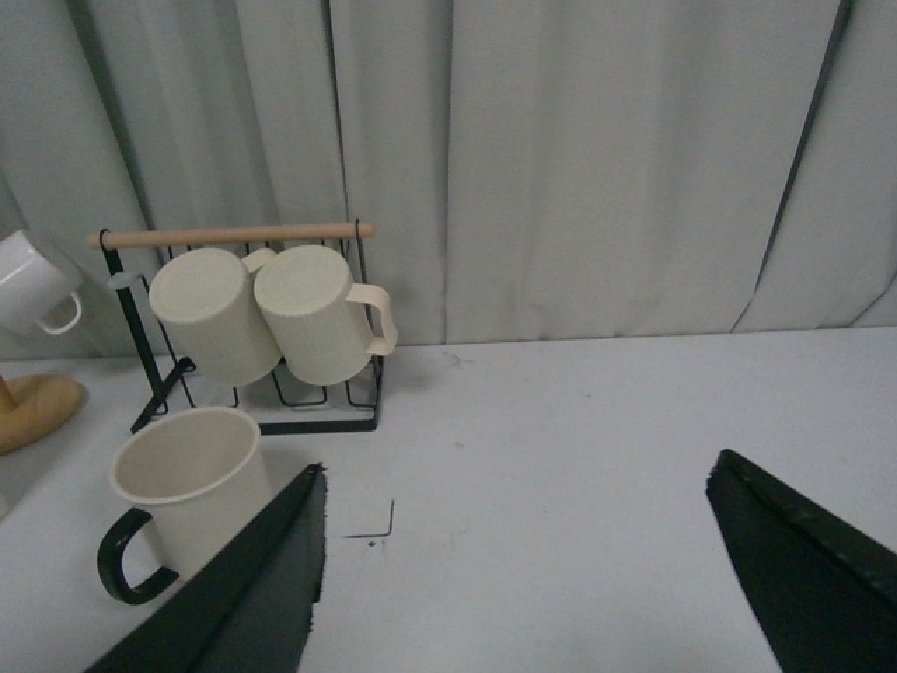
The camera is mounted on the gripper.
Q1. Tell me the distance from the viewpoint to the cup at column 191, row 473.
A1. roughly 41.9 cm

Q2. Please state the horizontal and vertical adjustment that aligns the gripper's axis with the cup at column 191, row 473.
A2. 20.4 cm to the left, 22.5 cm down

